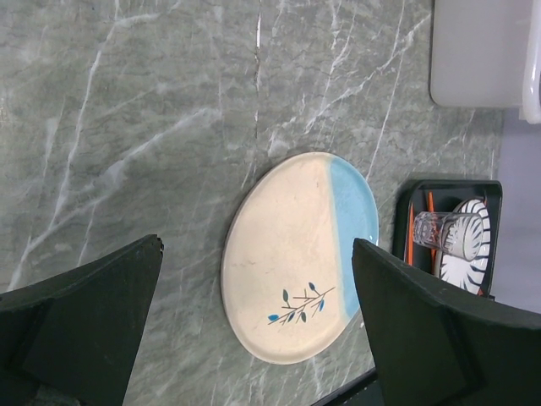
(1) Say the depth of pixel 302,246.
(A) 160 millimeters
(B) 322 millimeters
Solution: B
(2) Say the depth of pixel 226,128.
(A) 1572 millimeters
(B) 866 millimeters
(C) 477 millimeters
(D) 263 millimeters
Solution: D
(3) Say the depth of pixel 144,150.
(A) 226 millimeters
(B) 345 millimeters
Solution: A
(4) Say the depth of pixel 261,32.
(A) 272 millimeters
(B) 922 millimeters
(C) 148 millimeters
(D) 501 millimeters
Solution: A
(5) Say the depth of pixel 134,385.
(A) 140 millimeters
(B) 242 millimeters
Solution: B
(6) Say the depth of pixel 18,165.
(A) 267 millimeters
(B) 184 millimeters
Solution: B
